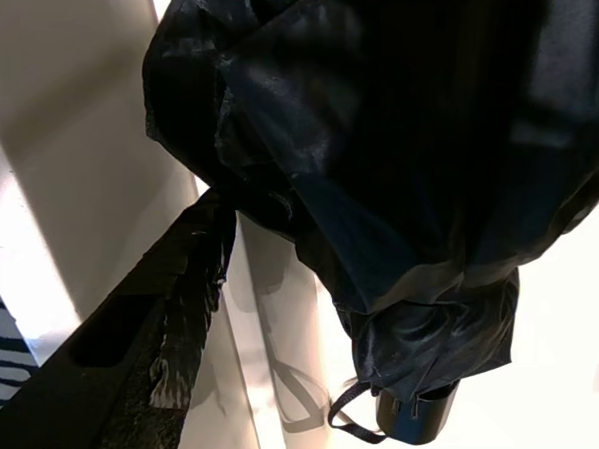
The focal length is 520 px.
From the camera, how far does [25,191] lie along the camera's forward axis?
10.4 cm

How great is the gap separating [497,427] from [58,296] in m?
0.254

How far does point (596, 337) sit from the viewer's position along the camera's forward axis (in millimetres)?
225

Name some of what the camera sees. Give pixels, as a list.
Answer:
- bunchy fabric [427, 114]

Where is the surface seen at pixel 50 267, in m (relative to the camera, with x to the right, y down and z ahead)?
(-0.048, 0.009, 0.109)

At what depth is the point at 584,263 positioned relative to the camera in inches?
8.09

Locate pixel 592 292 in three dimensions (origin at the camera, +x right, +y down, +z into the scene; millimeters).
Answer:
(131, 30, 212)

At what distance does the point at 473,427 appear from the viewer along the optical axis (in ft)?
0.933

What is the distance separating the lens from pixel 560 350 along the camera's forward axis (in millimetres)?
235

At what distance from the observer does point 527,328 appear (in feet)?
0.764

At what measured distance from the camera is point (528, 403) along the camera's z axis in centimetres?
26.2

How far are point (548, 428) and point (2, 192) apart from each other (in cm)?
28.2

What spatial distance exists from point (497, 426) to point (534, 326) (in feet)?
0.270

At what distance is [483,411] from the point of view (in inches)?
10.79
